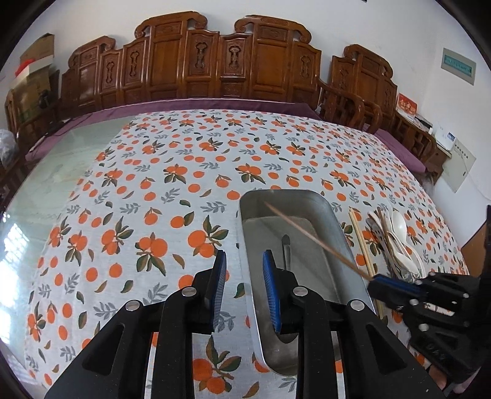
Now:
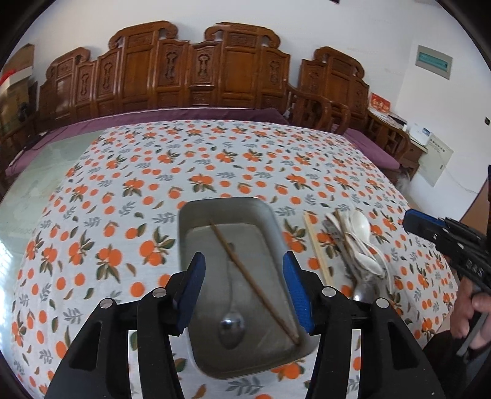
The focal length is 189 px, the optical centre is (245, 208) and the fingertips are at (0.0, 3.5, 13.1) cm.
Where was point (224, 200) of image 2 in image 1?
[280, 192]
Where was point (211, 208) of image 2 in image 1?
[268, 199]
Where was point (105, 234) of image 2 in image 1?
[146, 221]
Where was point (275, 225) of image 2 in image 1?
[333, 220]
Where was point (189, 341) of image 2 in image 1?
[257, 336]
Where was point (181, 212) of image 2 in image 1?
[241, 201]
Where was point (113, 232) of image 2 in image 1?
[155, 220]
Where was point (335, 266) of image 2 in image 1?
[378, 263]
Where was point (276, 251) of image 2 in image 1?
[332, 246]
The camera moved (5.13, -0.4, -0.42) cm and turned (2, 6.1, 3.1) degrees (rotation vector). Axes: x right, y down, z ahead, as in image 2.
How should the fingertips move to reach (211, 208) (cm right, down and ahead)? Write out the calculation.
Match in image 1: (268, 199)
Lens distortion: small
Without the rotation = (268, 199) rotated by (-2, -6.1, -3.1) degrees = (247, 205)
Disparity in x = 247 - 211 = 36 px
Pixels from centre = 247 - 245 = 2 px
Depth = (focal length · move right - pixels from centre · move ahead) / disparity = (189 · 5.13 - 2 · (-0.42)) / 36 = (969.57 - (-0.84)) / 36 = 970.41 / 36 = 27.0 cm
Right of the camera = (x - centre x) · depth / focal length = (211 - 245) · 27.0 / 189 = -4.9 cm
Down from the camera = (y - centre y) · depth / focal length = (208 - 208) · 27.0 / 189 = 0.0 cm
From the fingertips = (right, down, depth) - fingertips = (-4.9, 0.0, 27.0) - (0.0, 3.5, 13.1) = (-4.9, -3.5, 13.9) cm
Between the fingers? no
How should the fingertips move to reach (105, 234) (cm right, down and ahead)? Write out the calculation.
Match in image 1: (146, 221)
Lens distortion: too large to triangulate
Depth by eye ≈ 23.9 cm
Right of the camera ≈ -22.2 cm
Down from the camera ≈ 4.1 cm
From the fingertips = (right, down, depth) - fingertips = (-22.2, 4.1, 23.9) - (0.0, 3.5, 13.1) = (-22.2, 0.6, 10.8) cm
Between the fingers? no
